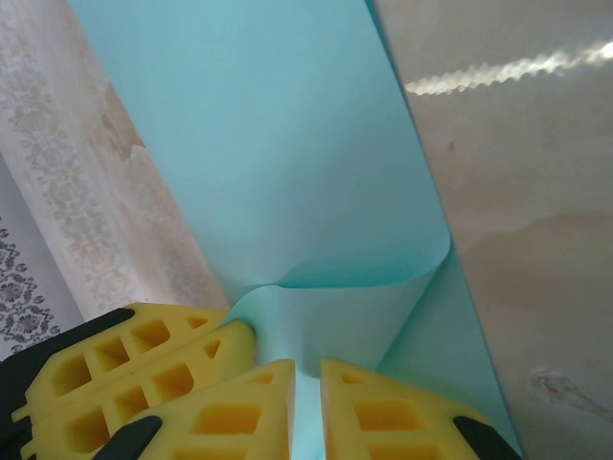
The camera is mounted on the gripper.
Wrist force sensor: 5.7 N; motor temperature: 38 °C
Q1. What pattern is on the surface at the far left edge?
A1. Dark floral pattern

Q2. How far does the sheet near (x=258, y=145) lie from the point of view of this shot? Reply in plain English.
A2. Somewhere near 9.0 cm.

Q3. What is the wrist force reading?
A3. 5.7 N

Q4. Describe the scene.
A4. A light blue-green sheet, which looks like paper, lies on a glossy beige surface with its lower part curled or folded over. Yellow gripper fingers with cut-out holes and black parts reach in from the bottom. A bright reflection shows on the surface at the upper right, and a floral pattern is visible at the far left.

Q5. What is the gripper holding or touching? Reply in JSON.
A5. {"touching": "light blue-green sheet"}

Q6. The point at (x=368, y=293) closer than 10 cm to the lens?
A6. yes

